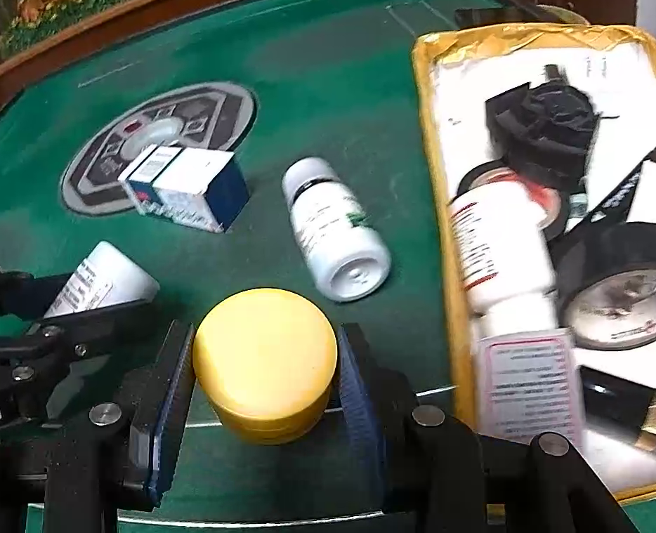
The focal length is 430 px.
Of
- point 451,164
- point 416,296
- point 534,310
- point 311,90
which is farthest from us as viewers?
point 311,90

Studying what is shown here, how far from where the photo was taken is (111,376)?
7.73 inches

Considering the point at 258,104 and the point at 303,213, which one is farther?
the point at 258,104

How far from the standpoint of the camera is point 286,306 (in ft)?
0.396

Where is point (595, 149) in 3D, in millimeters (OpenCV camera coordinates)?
(165, -65, 221)

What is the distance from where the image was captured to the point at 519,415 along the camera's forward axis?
0.118 meters

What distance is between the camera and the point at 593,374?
0.412 ft

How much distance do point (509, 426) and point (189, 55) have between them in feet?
1.745

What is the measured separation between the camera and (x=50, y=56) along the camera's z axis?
1.119 meters

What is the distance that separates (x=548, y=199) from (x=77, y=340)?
8.54 inches

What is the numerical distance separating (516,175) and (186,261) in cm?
19.0

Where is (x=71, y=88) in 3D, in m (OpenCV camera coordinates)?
(-0.386, -0.271, 0.537)

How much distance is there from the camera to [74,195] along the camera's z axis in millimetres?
321

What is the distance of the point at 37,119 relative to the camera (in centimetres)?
48.5

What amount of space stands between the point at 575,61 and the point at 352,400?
294 millimetres

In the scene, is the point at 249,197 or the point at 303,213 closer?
the point at 303,213

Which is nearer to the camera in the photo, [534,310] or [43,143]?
[534,310]

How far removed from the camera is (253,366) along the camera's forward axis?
10.9cm

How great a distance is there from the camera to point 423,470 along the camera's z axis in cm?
7.4

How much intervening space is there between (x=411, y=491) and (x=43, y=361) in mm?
114

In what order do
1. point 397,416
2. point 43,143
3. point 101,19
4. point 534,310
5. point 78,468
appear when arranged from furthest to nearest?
1. point 101,19
2. point 43,143
3. point 534,310
4. point 397,416
5. point 78,468

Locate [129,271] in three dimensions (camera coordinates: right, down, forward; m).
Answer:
(-0.079, 0.003, 0.161)

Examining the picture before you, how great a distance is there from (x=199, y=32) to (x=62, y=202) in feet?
1.219
